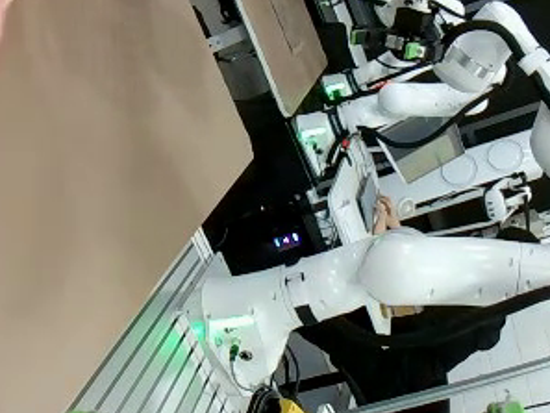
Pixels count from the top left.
Measured from the camera, the spot at 12,102 is fifty-nine centimetres away.
Measured from the camera, the spot at 23,91 is sixty-two centimetres away.
Measured from the camera, the spot at 287,304 is one hundred nine centimetres away.
Measured from the camera, the spot at 336,125 is two hundred twenty centimetres away.
Measured from the camera, the spot at 141,171 is eighty centimetres away.
Measured from the camera, the spot at 63,387 is fifty-four centimetres away.
As far as I can tell, the spot at 319,287 is one hundred seven centimetres from the camera.
